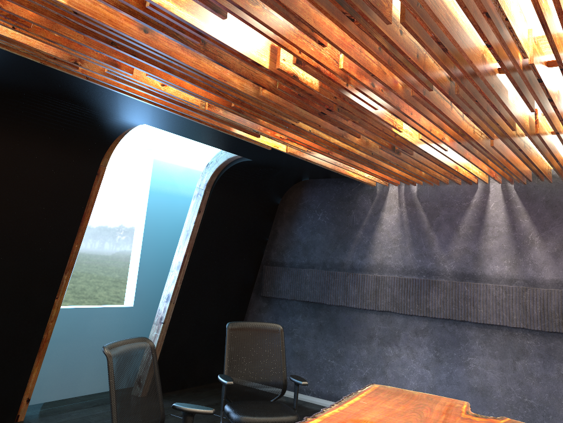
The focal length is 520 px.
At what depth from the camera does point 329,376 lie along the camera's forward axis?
732cm

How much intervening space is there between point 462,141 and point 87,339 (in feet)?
17.0

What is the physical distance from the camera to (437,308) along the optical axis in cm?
657

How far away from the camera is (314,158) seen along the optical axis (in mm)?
5774

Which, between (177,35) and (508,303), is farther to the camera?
(508,303)

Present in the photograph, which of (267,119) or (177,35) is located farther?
(267,119)

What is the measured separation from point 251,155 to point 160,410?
10.9ft

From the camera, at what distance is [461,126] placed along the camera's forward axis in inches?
156

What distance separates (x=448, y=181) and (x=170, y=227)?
4.08m

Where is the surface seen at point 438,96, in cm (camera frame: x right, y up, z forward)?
(110, 80, 355)

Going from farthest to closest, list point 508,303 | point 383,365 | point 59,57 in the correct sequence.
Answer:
point 383,365
point 508,303
point 59,57

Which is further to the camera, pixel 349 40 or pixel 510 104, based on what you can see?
pixel 510 104

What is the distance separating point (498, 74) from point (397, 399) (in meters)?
2.60

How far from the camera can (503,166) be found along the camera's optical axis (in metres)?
5.20

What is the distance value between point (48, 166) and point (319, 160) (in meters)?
2.83

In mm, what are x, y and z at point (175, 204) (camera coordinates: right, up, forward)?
(-1626, 110, 8008)

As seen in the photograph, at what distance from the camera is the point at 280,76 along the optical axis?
10.4 ft

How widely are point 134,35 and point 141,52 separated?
0.23m

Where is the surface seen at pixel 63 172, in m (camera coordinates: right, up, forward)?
(-2.18, 0.39, 5.17)

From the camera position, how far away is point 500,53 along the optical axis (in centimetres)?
266

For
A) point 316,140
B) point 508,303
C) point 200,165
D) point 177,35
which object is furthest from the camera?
point 200,165

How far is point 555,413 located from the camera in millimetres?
5779

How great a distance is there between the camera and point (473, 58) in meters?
2.75
